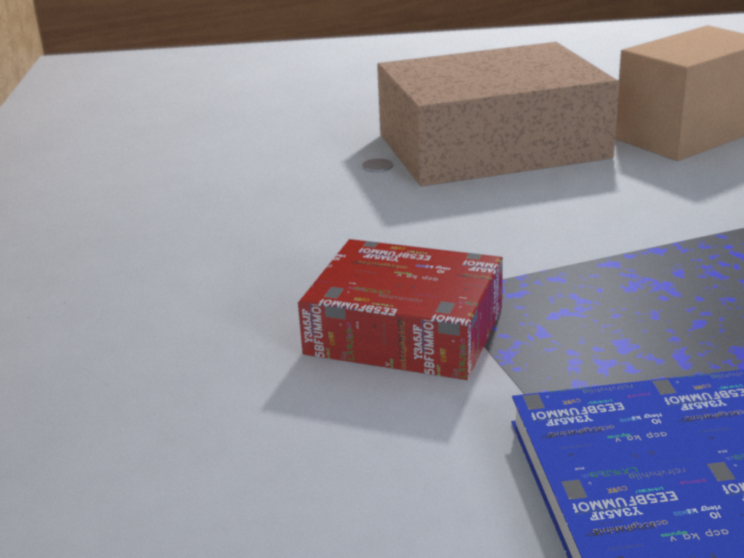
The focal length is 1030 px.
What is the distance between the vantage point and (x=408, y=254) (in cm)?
51.7

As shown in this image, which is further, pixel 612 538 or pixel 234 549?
pixel 234 549

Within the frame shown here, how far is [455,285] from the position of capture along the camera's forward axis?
487 millimetres

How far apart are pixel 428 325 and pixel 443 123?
224 millimetres

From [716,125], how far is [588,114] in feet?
0.304

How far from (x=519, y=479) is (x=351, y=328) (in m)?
0.112

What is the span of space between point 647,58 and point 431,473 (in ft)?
1.248

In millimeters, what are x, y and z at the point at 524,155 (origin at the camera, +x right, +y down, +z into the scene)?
(100, -81, 676)

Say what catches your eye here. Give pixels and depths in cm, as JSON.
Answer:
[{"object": "box", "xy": [402, 308], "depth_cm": 47.0}]

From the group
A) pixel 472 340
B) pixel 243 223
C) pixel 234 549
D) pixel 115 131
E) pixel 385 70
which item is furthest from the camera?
pixel 115 131

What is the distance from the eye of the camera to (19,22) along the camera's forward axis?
0.920 m

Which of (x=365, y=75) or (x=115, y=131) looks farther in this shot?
(x=365, y=75)

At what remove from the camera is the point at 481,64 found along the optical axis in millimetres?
713

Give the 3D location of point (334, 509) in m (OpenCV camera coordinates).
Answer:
(-0.014, 0.089, 0.398)

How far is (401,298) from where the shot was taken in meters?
0.479

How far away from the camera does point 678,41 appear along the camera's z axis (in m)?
0.706

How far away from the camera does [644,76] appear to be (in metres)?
0.686

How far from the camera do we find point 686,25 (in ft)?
3.195
